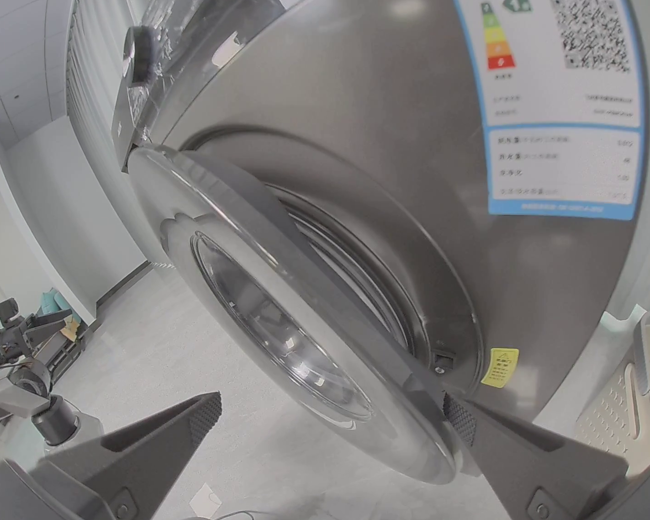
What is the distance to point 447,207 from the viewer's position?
0.103m

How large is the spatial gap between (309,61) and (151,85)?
16.7cm

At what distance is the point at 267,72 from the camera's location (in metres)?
0.107

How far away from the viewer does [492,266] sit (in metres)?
0.104

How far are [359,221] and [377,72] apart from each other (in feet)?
0.272

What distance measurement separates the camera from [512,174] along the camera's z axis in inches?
3.03

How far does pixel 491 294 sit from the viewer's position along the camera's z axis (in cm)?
11.3

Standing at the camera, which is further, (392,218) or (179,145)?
(179,145)

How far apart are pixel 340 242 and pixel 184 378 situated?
1.155m

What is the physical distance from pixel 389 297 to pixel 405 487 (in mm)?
537

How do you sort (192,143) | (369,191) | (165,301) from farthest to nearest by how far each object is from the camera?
(165,301) → (192,143) → (369,191)

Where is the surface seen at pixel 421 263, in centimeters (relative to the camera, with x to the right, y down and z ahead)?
(5.7, 0.2, 13.5)

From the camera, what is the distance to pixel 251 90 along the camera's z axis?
0.391 feet

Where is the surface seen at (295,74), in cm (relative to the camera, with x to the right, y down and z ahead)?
(-1.5, -9.2, 10.1)

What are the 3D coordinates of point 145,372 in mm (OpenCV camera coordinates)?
(-1019, 619, 1060)

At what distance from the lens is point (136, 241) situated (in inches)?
117.06

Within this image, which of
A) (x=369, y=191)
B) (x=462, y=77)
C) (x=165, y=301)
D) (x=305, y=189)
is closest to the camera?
(x=462, y=77)

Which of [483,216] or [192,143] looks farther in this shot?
[192,143]

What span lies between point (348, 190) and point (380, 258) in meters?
0.051

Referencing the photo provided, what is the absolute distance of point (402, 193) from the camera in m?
0.113

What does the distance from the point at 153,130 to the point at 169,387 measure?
115.4 centimetres

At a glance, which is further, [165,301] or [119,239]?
[119,239]

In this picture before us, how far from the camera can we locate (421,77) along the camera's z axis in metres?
0.075
